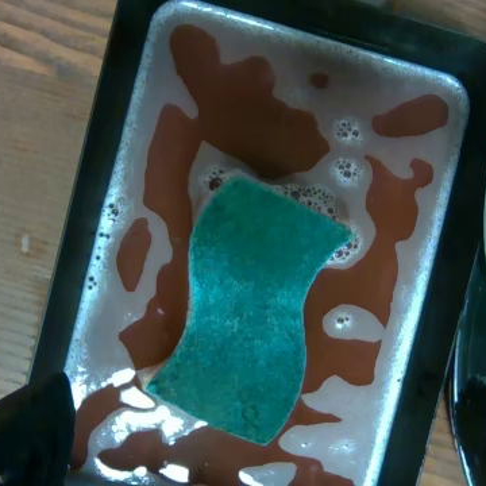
(1) What is the remaining forward travel for the fingers to reach the black tray seen at (346, 20)?
Solution: About 0.176 metres, forward only.
(2) In tool terms, how much left/right and up/down until the tool tip points at the soapy red-stained tray seen at (327, 99)?
Solution: Needs 0.032 metres right and 0.039 metres up to point at the soapy red-stained tray seen at (327, 99).
(3) For this image, determine the depth of the green sponge seen at (265, 242).
Solution: 0.211 metres or so.
(4) The gripper should point straight at the black tray seen at (346, 20). How far must it move in each in-plane direction?
Solution: 0.040 metres right and 0.076 metres up in the end effector's frame.
(5) After going 0.25 metres forward, am I still short of the soapy red-stained tray seen at (327, 99)? Write 1 for yes and 0 for no.
Solution: 0
